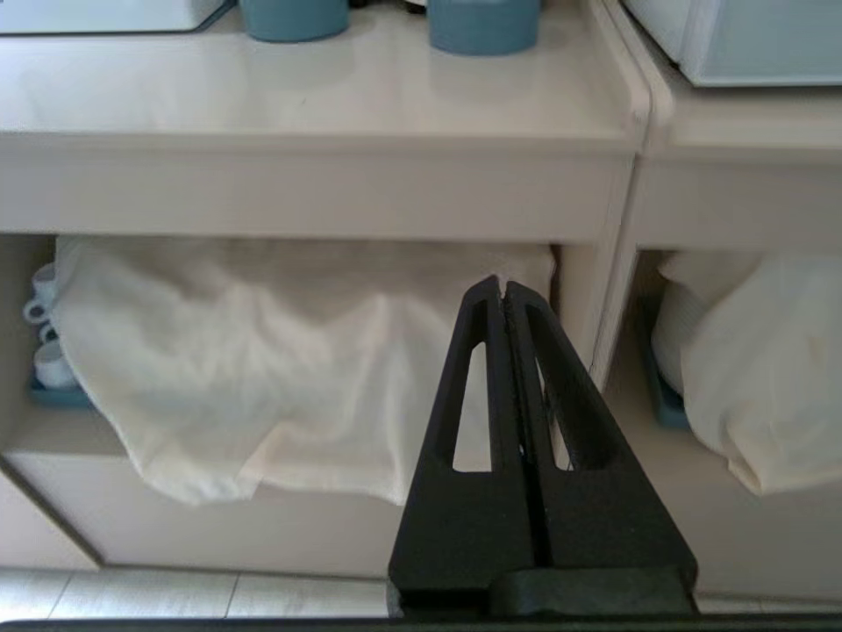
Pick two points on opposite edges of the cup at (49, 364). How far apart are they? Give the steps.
True size ≈ 7.1 cm
Opposite edges: (41, 346), (61, 389)
Size in pixels = sqrt((61 - 41)^2 + (389 - 346)^2) = 47 px
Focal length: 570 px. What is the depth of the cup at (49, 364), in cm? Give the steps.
Distance = focal length * true size / size in pixels = 570 * 7.1 / 47 = 86.1 cm
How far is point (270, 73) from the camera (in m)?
0.558
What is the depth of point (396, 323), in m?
0.731
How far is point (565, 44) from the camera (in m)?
0.604
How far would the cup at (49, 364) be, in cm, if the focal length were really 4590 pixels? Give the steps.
Distance = focal length * true size / size in pixels = 4590 * 7.1 / 47 = 693.4 cm
